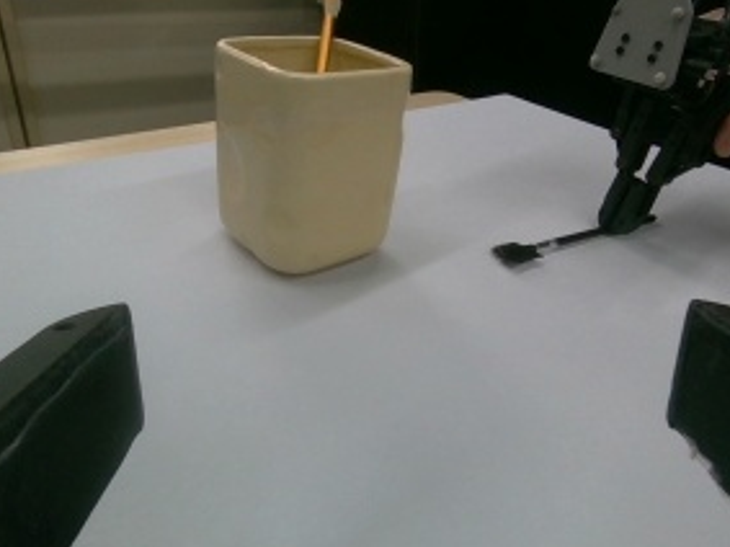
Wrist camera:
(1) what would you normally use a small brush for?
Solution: it's normally used for spreading stuff like paint or makeup, or for light cleaning.
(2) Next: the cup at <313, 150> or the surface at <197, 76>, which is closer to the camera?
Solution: The cup at <313, 150>.
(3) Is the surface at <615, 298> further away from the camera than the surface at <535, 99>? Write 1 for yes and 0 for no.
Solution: 0
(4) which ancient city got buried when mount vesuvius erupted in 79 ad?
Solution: pompeii was buried by that eruption, along with nearby towns like herculaneum.
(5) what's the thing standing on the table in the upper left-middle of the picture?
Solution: a cream-colored ceramic cup
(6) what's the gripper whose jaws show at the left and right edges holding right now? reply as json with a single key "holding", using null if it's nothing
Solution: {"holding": null}
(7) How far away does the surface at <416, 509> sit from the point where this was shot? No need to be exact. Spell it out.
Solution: One hundred ninety-six millimetres.
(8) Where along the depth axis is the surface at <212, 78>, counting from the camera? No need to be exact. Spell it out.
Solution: One thousand six hundred fifteen millimetres.
